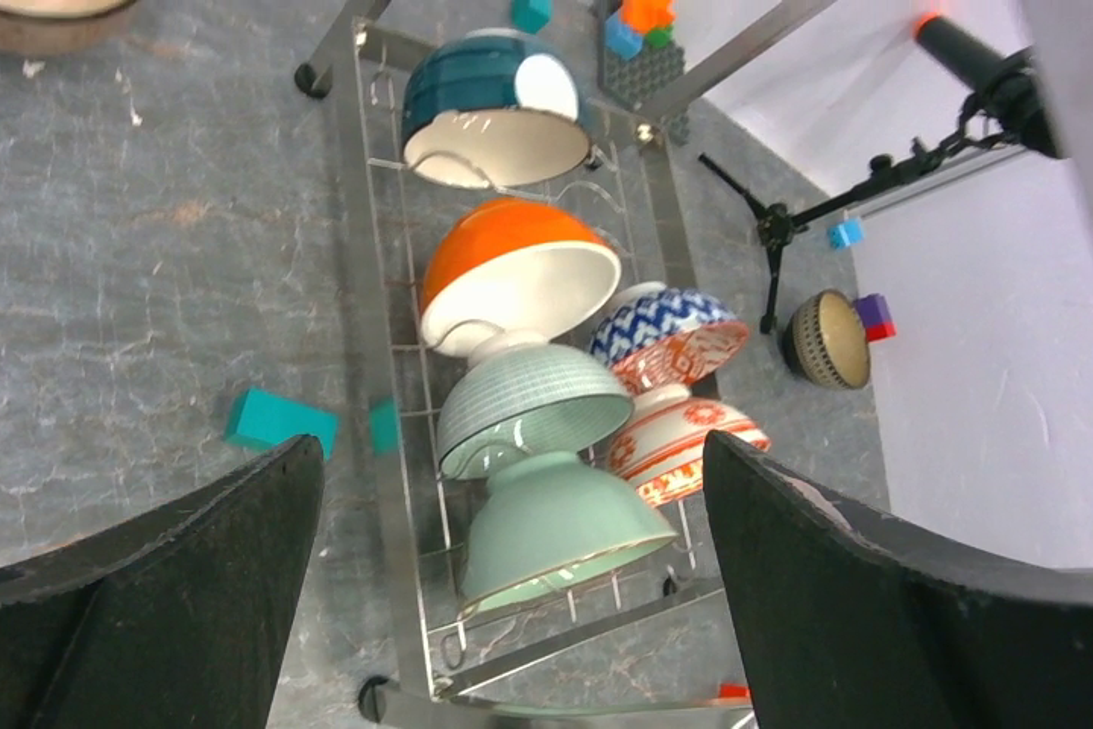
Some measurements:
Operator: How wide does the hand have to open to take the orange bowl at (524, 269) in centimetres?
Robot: 7.1 cm
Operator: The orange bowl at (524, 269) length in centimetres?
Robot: 10.1 cm
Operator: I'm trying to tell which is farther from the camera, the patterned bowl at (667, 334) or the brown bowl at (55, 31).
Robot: the patterned bowl
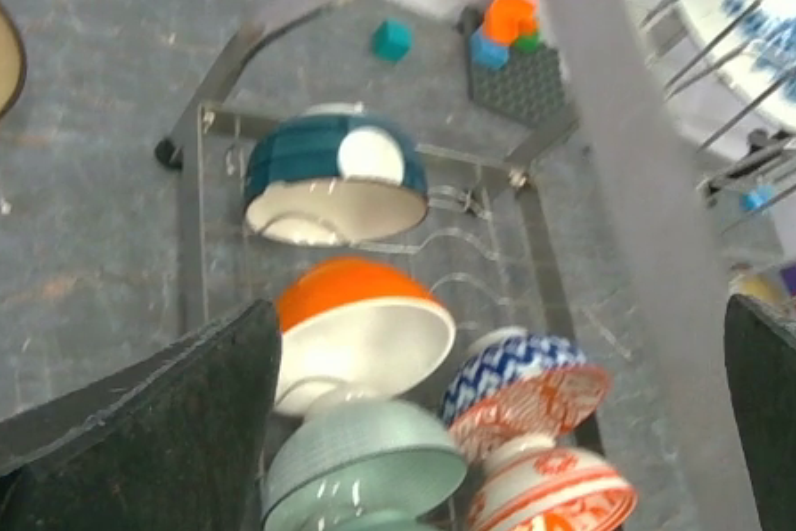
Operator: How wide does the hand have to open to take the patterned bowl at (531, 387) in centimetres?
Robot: 6.8 cm
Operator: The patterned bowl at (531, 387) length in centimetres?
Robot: 10.2 cm
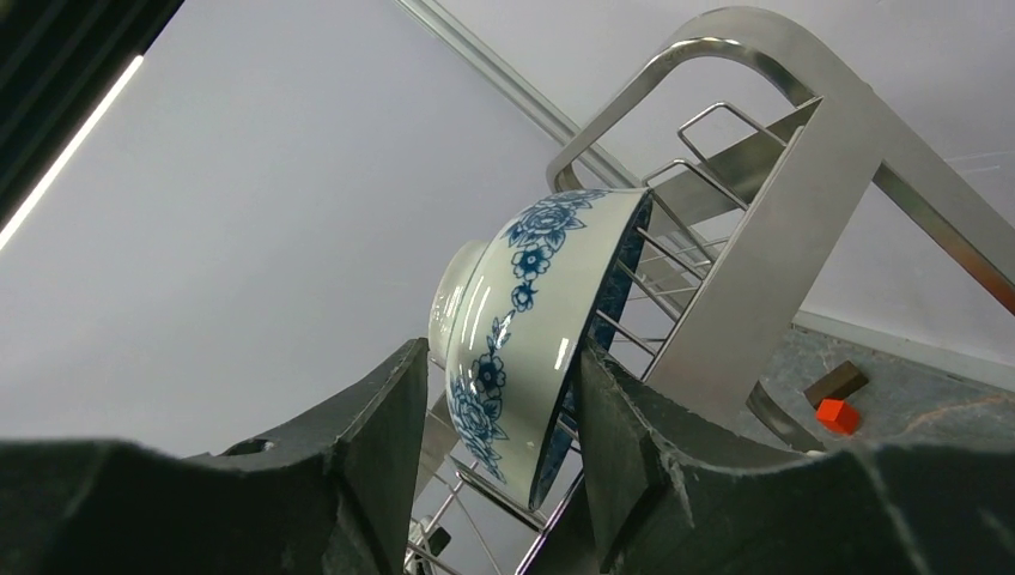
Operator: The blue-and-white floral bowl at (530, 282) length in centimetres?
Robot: 8.7 cm
